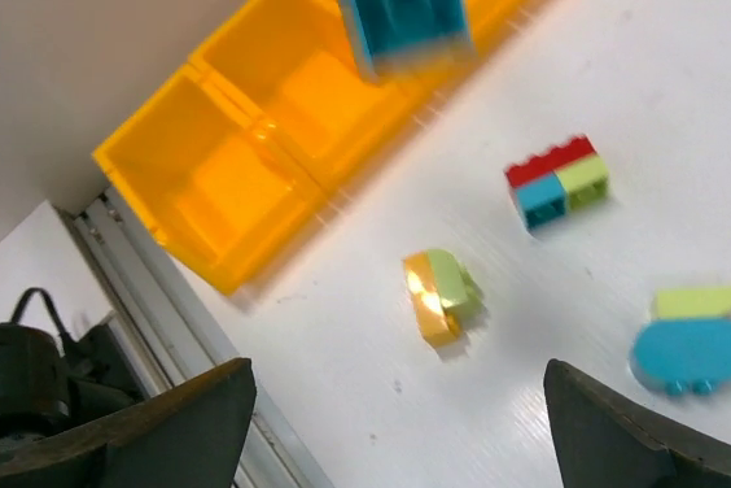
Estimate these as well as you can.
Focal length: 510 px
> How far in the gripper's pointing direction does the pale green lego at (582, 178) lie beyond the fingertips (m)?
Around 0.217 m
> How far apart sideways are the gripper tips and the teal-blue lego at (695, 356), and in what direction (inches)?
6.6 in to the right
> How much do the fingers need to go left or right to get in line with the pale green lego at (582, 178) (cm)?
12.0 cm to the right
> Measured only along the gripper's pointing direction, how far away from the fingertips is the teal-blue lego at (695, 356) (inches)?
Around 3.5 in
